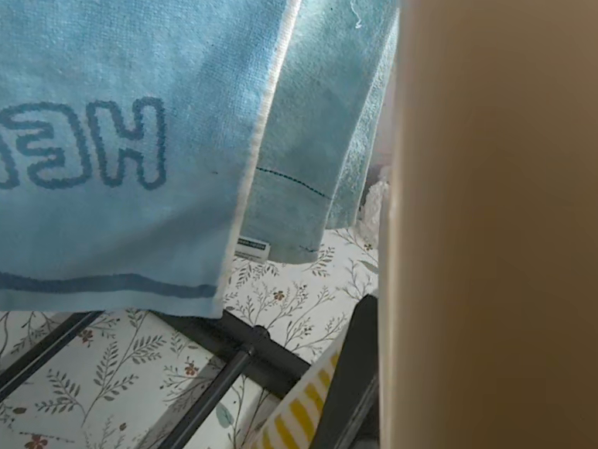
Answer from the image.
[request] What's the depth to the spot at pixel (x=44, y=299)? Round it. Use a full sentence.
[reply] Seen from the camera, the spot at pixel (x=44, y=299) lies at a depth of 33 cm.
[request] Tell me the distance between the spot at pixel (x=57, y=279) and the spot at pixel (x=97, y=79). Round it. Use a full sentence.
[reply] Between the spot at pixel (x=57, y=279) and the spot at pixel (x=97, y=79), the distance is 12 cm.
[request] Depth of the spot at pixel (x=14, y=378) from the viewer? Round it. Use a full sentence.
[reply] The estimated depth of the spot at pixel (x=14, y=378) from the camera is 56 cm.
[request] Depth check: which is nearer the camera, the spot at pixel (x=187, y=399) or the spot at pixel (x=57, y=279)? Use a full sentence.
[reply] Between the spot at pixel (x=57, y=279) and the spot at pixel (x=187, y=399), the nearer to the camera turns out to be the spot at pixel (x=57, y=279).
[request] I need to know if the spot at pixel (x=89, y=129) is closer than 57 cm to the camera. Return a boolean.
[reply] True
[request] Estimate how far from the lens the spot at pixel (x=97, y=79) is. Round it. Use a full sentence.
[reply] The photo places the spot at pixel (x=97, y=79) at a depth of 26 cm.
[request] In this picture, how far from the camera is the spot at pixel (x=257, y=103)? Round it. Use a full sentence.
[reply] The distance from the camera to the spot at pixel (x=257, y=103) is 27 cm.
